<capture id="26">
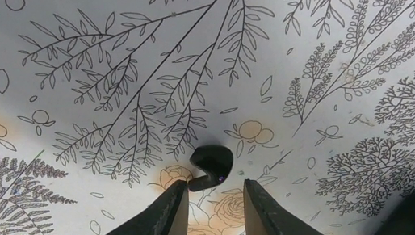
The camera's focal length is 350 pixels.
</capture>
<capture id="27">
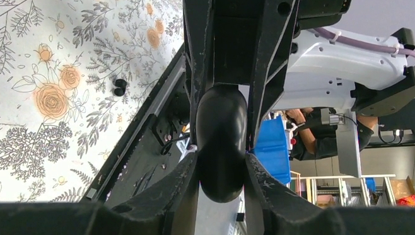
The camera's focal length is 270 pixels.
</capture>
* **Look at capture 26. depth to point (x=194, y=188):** 0.162 m
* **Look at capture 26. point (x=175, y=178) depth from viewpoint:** 0.165 m
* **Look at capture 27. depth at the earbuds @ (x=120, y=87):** 0.424 m
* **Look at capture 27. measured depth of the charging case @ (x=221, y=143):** 0.118 m
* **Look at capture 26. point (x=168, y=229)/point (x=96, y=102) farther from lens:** point (x=96, y=102)
